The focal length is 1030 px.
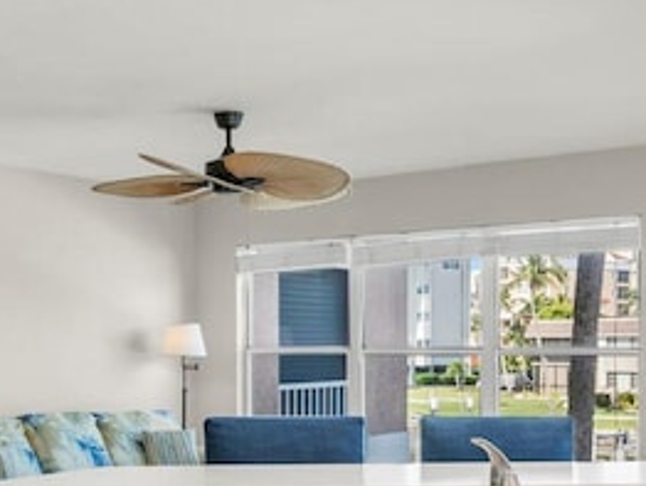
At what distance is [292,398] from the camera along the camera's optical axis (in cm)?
705

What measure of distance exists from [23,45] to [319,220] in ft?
11.1

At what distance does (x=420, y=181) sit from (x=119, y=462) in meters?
2.47

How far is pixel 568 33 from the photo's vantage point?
3.67m

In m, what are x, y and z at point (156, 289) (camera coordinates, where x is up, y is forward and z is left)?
(-0.31, 6.87, 1.12)

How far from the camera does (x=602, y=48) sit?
153 inches

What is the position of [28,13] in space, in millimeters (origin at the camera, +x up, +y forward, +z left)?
(720, 3245, 928)

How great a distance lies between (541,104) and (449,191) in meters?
1.62

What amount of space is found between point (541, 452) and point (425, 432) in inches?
15.0

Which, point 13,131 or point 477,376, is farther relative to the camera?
point 477,376

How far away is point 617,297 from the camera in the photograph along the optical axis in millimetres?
5876

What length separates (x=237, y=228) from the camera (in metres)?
7.08

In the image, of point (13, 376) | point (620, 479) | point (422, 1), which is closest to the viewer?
point (620, 479)

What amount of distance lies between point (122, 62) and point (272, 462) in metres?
1.57

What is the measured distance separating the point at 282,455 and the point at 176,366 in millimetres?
3683

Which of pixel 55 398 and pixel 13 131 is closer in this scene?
pixel 13 131

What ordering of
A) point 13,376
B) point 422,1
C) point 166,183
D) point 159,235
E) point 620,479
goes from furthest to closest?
point 159,235, point 13,376, point 166,183, point 422,1, point 620,479

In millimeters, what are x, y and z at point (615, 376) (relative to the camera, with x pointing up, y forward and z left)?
(-744, 5857, -1591)

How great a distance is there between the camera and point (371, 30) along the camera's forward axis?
354 centimetres

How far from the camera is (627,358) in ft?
19.0

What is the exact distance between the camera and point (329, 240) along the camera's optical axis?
22.1 feet

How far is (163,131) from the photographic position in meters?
5.02
